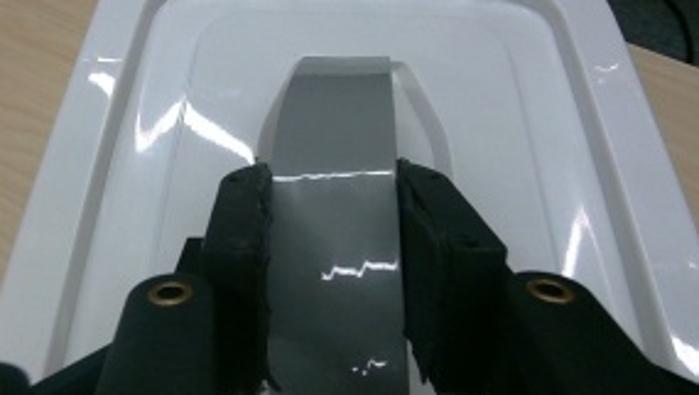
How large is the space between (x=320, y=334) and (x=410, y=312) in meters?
0.016

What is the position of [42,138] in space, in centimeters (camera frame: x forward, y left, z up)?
(28.6, 17.7, 3.4)

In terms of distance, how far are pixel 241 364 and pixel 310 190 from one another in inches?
1.32

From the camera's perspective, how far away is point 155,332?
0.060 m

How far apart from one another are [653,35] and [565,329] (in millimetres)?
1357

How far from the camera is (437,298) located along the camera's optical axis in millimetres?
80

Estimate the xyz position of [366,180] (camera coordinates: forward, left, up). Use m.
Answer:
(0.098, -0.003, 0.003)

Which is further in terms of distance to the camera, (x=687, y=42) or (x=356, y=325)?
(x=687, y=42)

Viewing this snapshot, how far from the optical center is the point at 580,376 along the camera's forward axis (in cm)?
6.0

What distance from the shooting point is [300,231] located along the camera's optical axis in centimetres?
9.5

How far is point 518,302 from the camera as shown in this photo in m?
0.073

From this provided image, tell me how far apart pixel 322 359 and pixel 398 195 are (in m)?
0.032

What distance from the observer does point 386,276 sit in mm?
94

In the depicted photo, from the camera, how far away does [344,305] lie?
0.302 feet

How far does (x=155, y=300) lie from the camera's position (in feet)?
0.217

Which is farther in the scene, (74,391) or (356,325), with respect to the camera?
(356,325)
